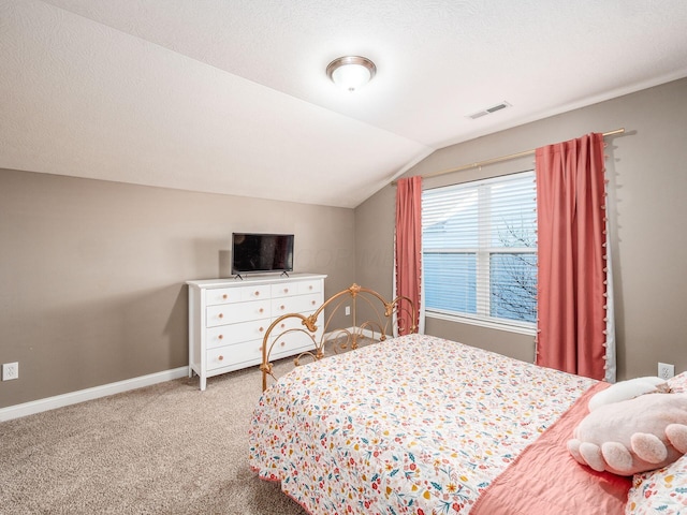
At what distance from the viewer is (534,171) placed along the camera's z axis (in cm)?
286

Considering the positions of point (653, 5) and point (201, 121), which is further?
point (201, 121)

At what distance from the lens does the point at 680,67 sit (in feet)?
6.81

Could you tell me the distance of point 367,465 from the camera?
3.66ft

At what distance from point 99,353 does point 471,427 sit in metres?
3.04

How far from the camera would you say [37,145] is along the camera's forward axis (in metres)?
2.22

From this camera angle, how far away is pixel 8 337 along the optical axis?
236 centimetres

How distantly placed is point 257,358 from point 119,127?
2332mm

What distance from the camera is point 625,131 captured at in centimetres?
237

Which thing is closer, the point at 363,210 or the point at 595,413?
the point at 595,413

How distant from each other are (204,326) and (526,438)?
2595mm

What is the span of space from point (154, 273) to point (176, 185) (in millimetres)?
882

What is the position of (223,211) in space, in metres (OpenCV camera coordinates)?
(-1.32, -0.50, 3.44)

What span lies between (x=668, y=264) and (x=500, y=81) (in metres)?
1.77

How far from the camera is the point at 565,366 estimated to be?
256 cm

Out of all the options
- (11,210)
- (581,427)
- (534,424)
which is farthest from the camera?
(11,210)

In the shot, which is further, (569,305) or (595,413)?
(569,305)

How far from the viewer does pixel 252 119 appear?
2.49 m

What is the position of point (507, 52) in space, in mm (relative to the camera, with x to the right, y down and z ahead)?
(977, -1227, 1861)

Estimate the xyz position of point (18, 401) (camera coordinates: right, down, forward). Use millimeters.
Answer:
(-2500, 1111, 2400)

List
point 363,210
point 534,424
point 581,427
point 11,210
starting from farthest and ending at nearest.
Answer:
point 363,210 > point 11,210 > point 534,424 > point 581,427

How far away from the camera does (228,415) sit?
243 centimetres

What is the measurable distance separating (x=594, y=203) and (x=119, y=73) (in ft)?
11.2
